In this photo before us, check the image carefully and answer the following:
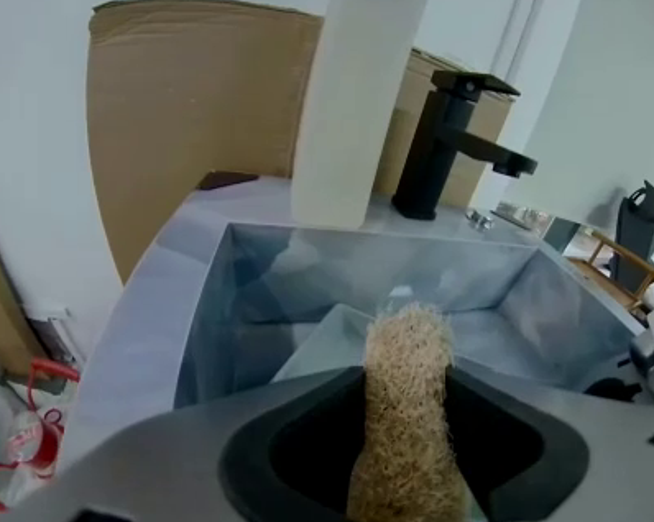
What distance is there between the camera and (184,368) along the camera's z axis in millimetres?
116

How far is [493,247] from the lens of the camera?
0.269m

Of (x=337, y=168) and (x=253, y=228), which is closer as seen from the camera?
(x=337, y=168)

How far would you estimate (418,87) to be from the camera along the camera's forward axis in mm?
272

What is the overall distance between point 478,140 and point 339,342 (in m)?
0.251

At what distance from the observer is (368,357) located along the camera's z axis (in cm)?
9.9

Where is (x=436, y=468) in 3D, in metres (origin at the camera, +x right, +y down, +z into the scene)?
(0.036, 0.080, 0.072)

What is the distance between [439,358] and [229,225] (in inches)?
7.56

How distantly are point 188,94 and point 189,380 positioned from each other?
30.9cm

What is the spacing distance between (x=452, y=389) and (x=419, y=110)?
1.132 ft

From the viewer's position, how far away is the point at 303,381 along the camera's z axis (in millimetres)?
84

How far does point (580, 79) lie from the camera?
371mm

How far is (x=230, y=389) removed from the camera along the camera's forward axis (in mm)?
213

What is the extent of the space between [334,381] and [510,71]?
488mm

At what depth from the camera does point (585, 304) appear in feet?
0.677

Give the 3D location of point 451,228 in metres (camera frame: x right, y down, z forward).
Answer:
(0.153, -0.040, 0.280)

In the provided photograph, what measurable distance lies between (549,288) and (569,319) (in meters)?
0.055

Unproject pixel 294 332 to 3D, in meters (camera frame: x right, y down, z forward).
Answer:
(-0.039, 0.083, 0.292)

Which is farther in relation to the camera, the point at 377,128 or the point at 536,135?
the point at 536,135

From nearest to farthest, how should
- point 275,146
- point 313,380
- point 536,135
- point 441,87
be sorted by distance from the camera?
point 313,380
point 441,87
point 275,146
point 536,135

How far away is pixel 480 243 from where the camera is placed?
263 millimetres

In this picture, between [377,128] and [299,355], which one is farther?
[299,355]

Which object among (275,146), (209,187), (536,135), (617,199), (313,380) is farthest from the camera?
(617,199)
